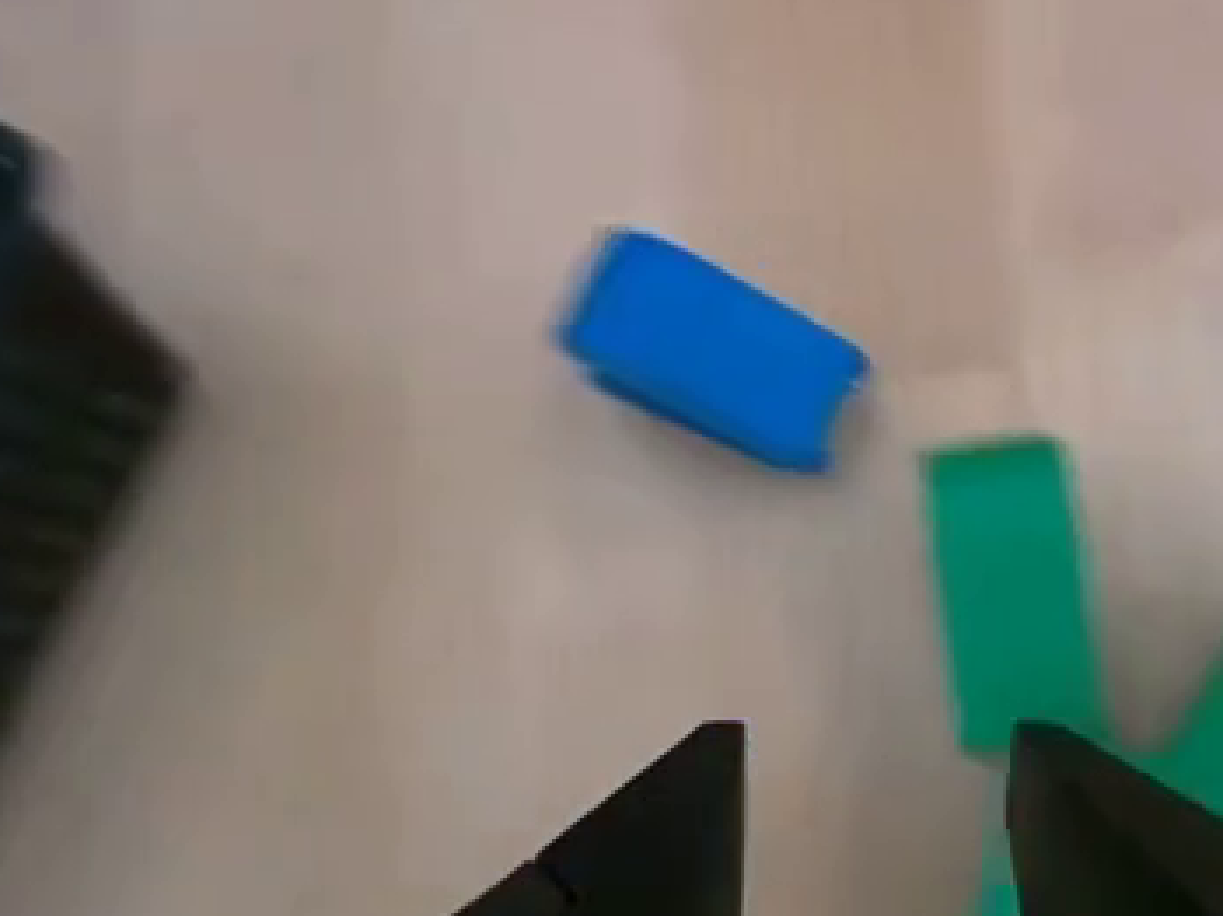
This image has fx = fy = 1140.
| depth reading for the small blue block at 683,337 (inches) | 6 |
